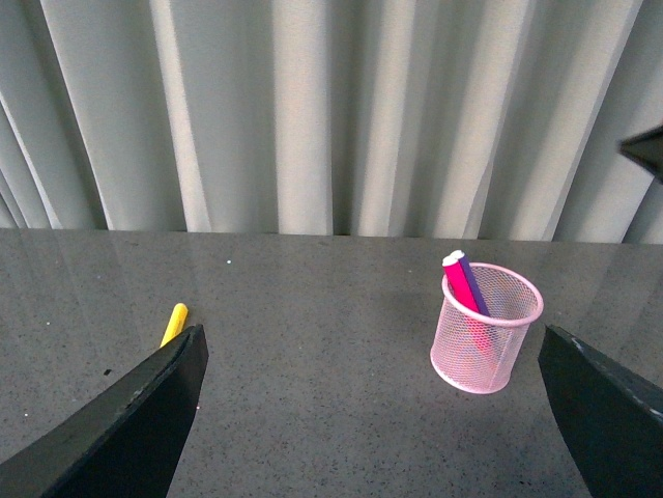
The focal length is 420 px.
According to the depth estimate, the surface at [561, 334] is 9.4 centimetres from the camera.
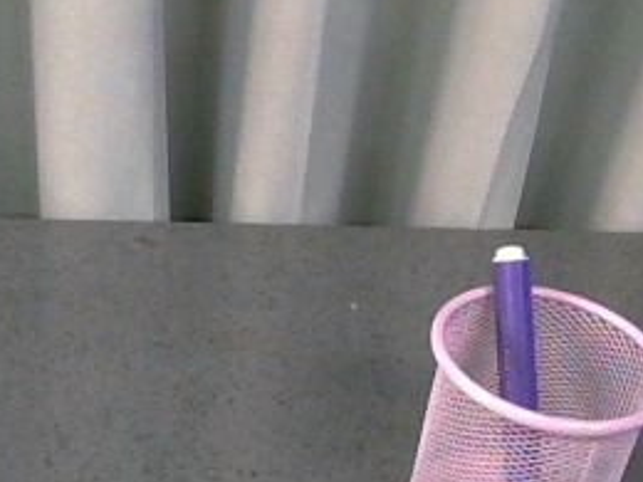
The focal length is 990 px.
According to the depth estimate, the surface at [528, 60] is 61.8 centimetres from the camera.
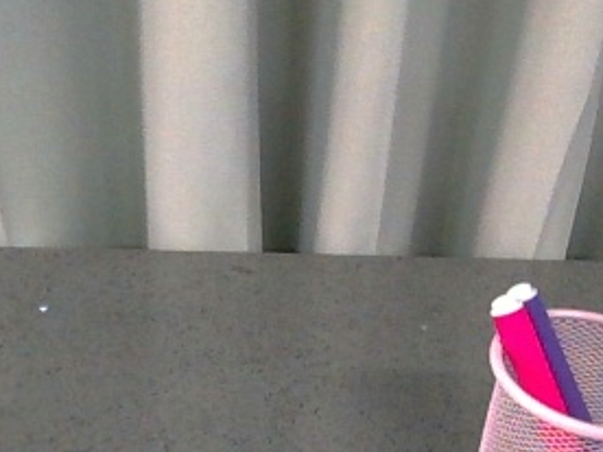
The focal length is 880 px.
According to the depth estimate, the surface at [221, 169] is 62.4 centimetres from the camera.
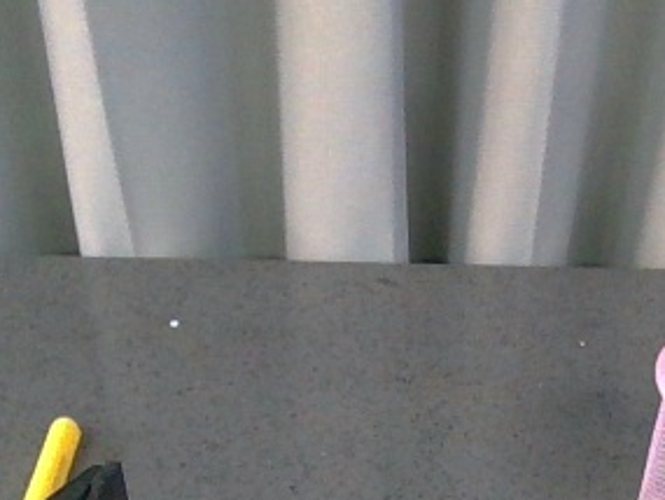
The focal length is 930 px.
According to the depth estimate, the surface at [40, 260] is 67.5 centimetres from the camera.
